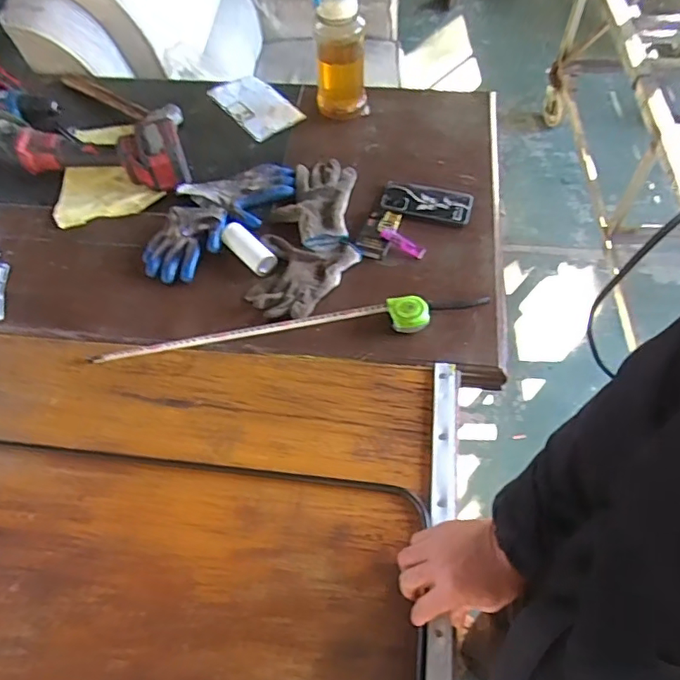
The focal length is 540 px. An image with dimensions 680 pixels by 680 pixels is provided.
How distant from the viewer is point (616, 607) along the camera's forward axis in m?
0.30

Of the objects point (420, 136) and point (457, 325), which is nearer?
point (457, 325)

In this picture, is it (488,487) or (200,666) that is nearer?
(200,666)

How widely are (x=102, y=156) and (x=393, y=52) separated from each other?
4.198 ft

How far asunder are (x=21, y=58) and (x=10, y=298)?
691 millimetres

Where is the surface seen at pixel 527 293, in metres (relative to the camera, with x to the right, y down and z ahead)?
(0.622, -0.152, 1.791)

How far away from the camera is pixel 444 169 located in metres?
1.00

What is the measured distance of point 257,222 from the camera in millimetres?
948

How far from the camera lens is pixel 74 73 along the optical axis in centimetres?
126.5

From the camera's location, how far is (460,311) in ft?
2.78

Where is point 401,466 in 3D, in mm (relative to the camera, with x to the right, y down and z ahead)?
(83, 170, 721)

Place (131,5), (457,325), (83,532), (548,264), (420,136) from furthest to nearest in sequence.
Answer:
1. (548,264)
2. (131,5)
3. (420,136)
4. (457,325)
5. (83,532)

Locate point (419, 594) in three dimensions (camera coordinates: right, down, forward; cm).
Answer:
(9.0, 28.7, 59.7)

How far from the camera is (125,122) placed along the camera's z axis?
3.749 ft

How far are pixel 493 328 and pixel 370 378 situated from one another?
0.699ft

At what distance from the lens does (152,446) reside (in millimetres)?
745

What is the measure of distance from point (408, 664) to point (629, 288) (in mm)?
1593

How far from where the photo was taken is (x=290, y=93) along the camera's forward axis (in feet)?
3.77

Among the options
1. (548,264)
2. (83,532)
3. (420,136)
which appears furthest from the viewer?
(548,264)

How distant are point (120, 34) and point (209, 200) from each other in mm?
672

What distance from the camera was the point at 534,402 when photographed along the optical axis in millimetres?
1570

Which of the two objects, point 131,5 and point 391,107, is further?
point 131,5

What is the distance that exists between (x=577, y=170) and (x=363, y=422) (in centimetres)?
177.1
